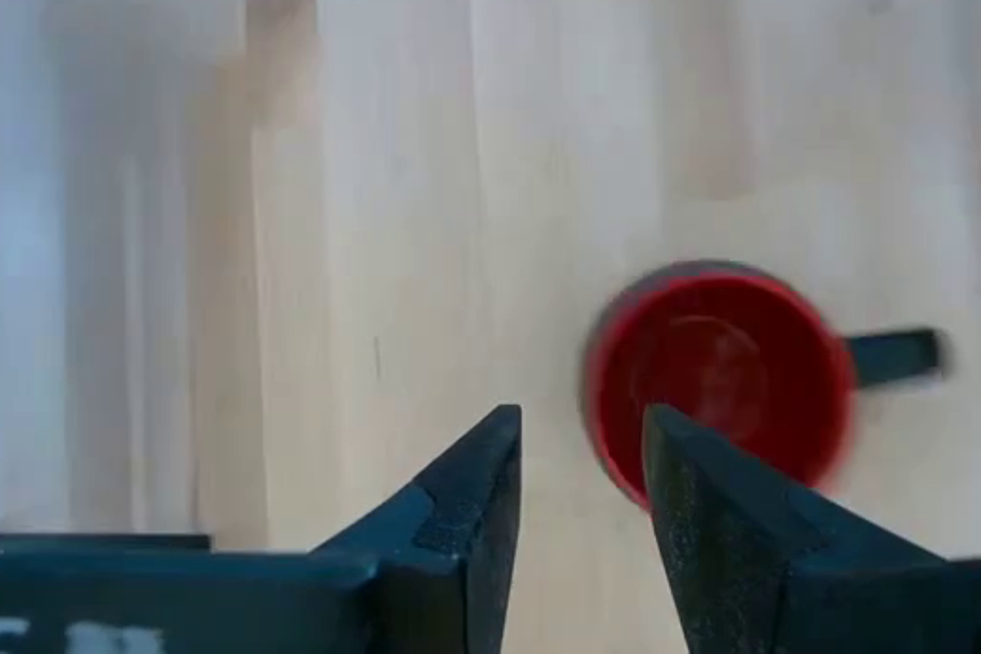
TCP to the handle at x=898, y=354 along tool axis = 0.167 m.
the handle at x=898, y=354 left-right relation to gripper = Right.
